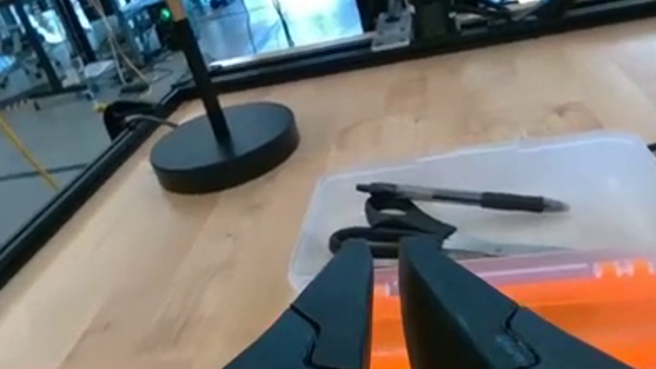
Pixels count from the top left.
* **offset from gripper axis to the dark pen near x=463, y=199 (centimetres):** 8 to the right, 10 down
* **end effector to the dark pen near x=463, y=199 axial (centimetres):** 24
